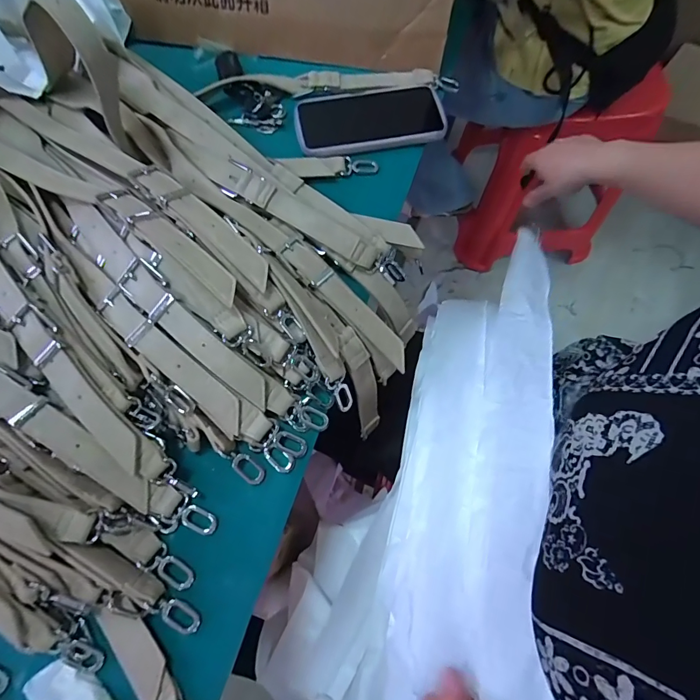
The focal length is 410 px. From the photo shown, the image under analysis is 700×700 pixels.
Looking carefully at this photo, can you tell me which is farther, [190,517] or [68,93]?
[68,93]

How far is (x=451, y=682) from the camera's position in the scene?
0.914 feet

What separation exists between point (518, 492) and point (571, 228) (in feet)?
3.459

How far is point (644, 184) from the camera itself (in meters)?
0.405

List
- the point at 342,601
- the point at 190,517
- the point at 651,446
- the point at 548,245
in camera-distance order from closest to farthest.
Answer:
the point at 651,446, the point at 190,517, the point at 342,601, the point at 548,245

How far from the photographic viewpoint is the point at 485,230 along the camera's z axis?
1.151 meters

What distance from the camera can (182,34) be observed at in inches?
21.05

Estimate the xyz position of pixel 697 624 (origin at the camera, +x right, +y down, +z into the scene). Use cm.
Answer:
(24.9, 19.7, 29.3)

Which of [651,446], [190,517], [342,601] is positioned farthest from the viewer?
[342,601]

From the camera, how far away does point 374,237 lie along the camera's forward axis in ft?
1.355

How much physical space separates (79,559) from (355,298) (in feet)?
0.972

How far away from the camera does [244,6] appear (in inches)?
19.81

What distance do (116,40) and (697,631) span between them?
76.9 centimetres

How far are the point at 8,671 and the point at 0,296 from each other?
29.0cm

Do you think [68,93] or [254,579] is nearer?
[254,579]

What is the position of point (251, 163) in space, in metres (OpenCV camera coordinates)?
(-0.099, -0.187, 0.408)

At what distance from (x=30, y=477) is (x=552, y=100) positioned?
907 millimetres

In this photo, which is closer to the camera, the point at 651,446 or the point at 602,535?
the point at 651,446

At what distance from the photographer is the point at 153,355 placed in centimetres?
33.9

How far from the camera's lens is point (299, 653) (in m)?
0.424

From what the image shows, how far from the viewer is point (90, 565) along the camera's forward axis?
30.0cm

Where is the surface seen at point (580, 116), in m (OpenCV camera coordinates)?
(0.460, -0.466, 0.804)

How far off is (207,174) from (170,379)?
0.211m
